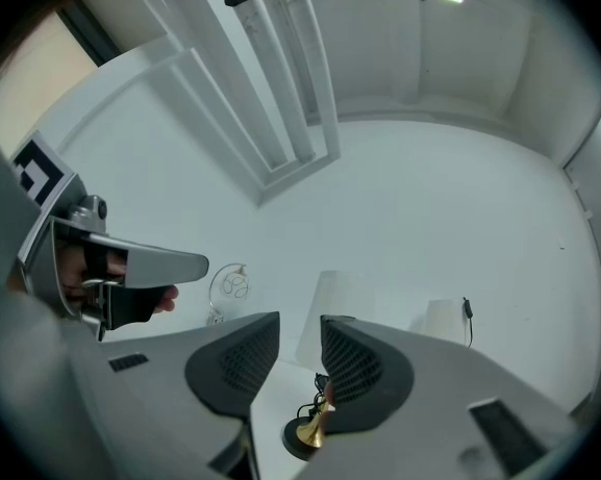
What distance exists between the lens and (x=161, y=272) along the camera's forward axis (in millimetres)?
97

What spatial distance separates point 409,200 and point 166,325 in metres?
1.34

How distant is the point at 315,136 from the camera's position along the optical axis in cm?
124.1

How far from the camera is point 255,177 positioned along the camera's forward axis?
1.06 metres

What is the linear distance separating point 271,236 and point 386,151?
1.02 m

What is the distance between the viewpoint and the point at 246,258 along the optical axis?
918 mm

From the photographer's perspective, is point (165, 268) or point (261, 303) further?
point (261, 303)

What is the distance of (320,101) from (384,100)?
1614 millimetres

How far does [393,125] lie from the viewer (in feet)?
3.50

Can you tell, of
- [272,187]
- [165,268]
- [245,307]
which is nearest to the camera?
[165,268]

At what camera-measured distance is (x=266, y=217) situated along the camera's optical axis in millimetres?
1009

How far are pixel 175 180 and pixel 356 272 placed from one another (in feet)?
2.99

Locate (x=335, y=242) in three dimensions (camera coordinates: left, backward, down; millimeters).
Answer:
(-186, -813, 11)

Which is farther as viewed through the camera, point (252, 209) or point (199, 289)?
point (252, 209)

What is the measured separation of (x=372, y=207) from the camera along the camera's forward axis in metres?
0.83

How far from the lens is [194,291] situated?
2.027ft

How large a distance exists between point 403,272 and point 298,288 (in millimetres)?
516

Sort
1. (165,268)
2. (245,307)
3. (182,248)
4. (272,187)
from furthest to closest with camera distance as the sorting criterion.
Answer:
1. (272,187)
2. (245,307)
3. (182,248)
4. (165,268)

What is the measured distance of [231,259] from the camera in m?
0.85

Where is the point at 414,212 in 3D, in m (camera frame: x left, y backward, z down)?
(-0.627, -0.751, -0.147)

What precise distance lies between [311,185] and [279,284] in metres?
0.66

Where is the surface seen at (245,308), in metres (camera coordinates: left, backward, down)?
(0.301, -0.796, 0.378)

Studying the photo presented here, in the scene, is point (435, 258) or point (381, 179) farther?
point (381, 179)
